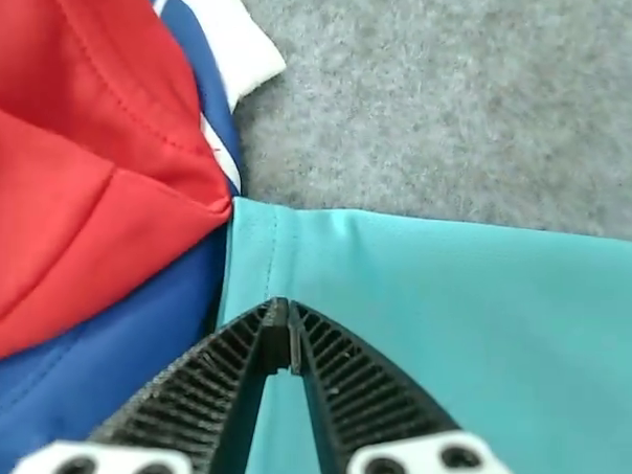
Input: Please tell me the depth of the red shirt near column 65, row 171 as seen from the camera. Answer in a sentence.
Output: The red shirt near column 65, row 171 is at a depth of 106mm.
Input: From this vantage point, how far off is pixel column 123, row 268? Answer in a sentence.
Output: The camera's distance to pixel column 123, row 268 comes out to 117mm.
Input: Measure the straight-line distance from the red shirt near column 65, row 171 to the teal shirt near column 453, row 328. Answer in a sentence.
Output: A string stretched from the red shirt near column 65, row 171 to the teal shirt near column 453, row 328 would measure 122mm.
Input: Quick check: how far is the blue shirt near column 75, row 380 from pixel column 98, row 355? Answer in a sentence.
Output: The blue shirt near column 75, row 380 and pixel column 98, row 355 sit about 8mm from each other.
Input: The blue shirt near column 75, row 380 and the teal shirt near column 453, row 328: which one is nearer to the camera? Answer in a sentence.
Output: Checking the blue shirt near column 75, row 380 against the teal shirt near column 453, row 328, the one with less depth is the blue shirt.
